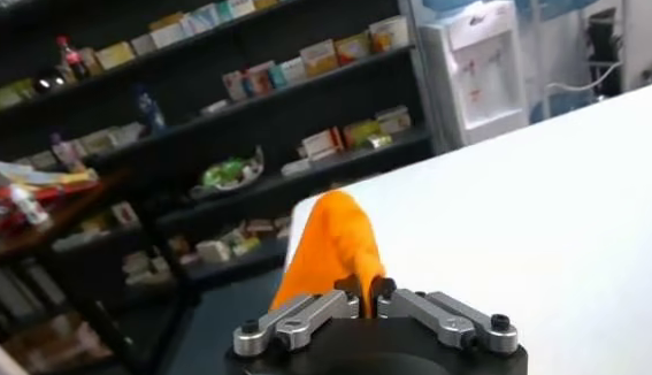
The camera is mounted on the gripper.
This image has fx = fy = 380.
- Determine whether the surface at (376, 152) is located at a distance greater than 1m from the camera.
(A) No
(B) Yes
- B
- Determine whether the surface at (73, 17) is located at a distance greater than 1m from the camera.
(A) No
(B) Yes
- B
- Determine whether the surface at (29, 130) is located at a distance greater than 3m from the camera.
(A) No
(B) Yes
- A
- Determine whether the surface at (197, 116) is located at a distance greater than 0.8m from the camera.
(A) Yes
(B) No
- A
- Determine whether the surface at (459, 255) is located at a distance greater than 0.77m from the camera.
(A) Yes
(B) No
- B
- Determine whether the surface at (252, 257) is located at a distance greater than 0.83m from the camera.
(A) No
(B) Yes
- B
